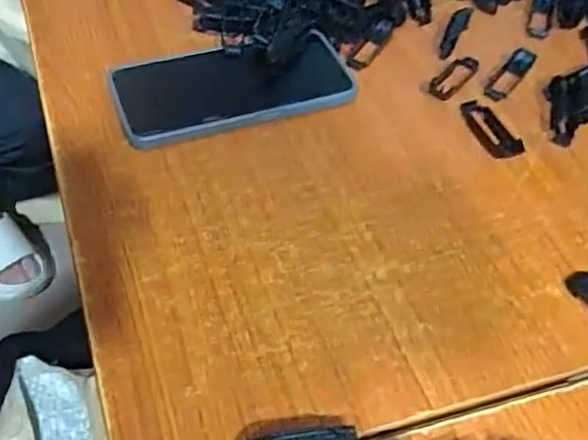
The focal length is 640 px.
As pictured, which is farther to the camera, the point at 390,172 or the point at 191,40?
the point at 191,40

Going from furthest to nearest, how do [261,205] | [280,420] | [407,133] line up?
1. [407,133]
2. [261,205]
3. [280,420]

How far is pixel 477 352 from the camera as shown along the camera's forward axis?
353 millimetres

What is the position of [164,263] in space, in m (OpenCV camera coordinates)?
(-0.075, 0.025, 0.361)

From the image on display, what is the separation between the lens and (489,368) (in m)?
0.347

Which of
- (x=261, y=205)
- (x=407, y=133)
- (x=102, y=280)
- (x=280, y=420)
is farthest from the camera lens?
(x=407, y=133)

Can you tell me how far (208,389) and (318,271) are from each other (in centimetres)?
9.7

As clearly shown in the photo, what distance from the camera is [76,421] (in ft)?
1.363

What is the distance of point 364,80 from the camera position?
1.577 ft

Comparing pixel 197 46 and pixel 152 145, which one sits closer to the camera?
pixel 152 145

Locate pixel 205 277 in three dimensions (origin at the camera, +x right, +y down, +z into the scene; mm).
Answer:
(-51, 33, 360)

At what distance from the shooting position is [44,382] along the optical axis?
410 millimetres

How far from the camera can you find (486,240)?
403 millimetres

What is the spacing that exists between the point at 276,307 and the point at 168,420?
8.7 centimetres

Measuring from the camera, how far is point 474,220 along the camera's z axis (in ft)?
1.350

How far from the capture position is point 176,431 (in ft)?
0.986

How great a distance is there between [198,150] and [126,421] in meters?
0.186

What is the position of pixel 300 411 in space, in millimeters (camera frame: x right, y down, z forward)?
(3, 95, 317)

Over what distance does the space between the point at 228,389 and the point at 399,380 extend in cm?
8.8

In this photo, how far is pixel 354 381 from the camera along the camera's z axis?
332 mm

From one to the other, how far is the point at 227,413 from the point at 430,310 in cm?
12.9

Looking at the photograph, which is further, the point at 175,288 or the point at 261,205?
the point at 261,205

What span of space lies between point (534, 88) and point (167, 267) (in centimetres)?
30.9
